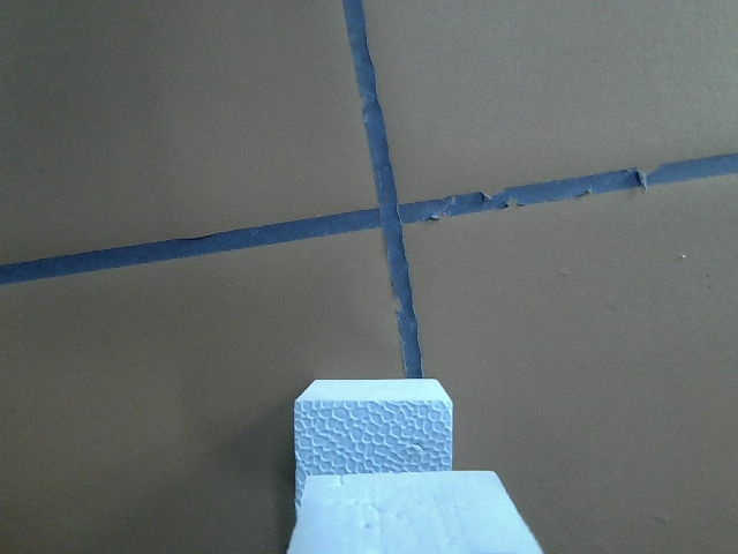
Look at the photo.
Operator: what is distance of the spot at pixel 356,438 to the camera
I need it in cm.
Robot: 20.0
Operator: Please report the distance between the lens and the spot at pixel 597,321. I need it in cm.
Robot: 26.2
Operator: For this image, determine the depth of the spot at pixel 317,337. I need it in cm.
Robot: 26.3
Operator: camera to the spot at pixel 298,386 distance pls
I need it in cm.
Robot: 26.1
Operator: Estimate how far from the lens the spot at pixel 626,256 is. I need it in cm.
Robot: 26.4
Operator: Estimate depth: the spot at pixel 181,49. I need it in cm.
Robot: 27.2
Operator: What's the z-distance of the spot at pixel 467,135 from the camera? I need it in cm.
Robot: 26.9
